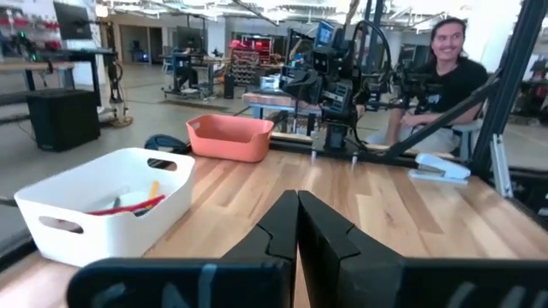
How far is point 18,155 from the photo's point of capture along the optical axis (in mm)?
2628

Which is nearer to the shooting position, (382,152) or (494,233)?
(494,233)

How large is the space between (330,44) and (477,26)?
3.944 meters

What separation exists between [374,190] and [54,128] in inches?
126.80

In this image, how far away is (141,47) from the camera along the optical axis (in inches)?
192.34

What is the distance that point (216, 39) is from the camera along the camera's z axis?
4.801 meters

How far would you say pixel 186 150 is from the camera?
0.689m

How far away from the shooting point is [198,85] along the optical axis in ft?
16.779

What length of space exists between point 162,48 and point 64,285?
5.325 m

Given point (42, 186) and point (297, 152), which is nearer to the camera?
point (42, 186)

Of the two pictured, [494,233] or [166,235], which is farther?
[494,233]

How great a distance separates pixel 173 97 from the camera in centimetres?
513.2

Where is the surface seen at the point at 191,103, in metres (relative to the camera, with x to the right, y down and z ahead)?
(-1.484, -0.936, 4.871)

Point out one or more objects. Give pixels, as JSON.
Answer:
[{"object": "person", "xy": [445, 81]}]

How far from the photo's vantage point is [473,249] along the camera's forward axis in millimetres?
414

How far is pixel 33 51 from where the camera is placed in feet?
10.365

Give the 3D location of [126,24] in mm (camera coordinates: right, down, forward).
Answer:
(-2596, -2292, 4770)

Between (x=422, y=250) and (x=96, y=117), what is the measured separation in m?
3.659
